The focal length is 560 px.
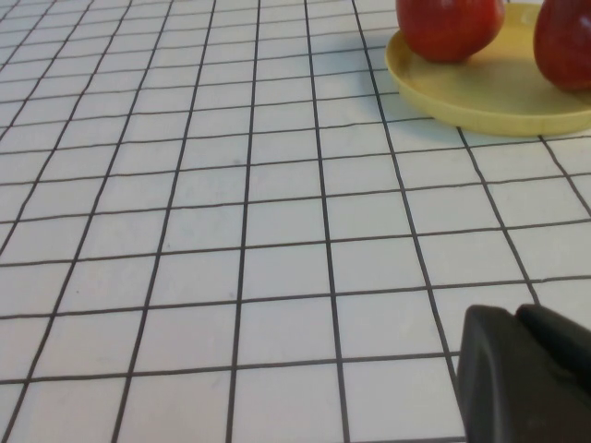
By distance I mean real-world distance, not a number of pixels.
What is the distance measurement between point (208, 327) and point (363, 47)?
1.024ft

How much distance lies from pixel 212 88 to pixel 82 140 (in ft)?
0.369

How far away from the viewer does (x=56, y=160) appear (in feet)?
1.335

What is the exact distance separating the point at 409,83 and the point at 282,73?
0.356 ft

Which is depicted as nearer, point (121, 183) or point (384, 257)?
point (384, 257)

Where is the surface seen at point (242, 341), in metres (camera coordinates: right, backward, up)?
(-0.024, -0.268, -0.055)

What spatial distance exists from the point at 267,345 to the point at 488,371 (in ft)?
0.615

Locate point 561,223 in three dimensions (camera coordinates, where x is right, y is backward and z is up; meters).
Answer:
(0.146, -0.303, 0.003)

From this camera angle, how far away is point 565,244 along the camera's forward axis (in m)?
0.292

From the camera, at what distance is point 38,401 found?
257 millimetres

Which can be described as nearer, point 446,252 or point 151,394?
point 151,394

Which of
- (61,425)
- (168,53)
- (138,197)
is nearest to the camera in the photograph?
(61,425)

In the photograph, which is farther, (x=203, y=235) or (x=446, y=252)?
(x=203, y=235)

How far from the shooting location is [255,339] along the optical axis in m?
0.269

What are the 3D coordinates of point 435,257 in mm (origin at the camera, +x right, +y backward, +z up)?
(76, -295, -15)

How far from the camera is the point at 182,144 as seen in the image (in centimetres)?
40.4

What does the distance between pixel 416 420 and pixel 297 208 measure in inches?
5.85

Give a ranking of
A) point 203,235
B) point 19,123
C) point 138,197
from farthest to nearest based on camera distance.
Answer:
point 19,123, point 138,197, point 203,235

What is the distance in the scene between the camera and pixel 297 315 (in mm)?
277

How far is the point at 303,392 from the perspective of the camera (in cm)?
24.5

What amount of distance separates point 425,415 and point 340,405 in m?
0.035

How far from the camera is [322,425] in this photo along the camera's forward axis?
0.763ft

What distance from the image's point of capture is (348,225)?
321mm
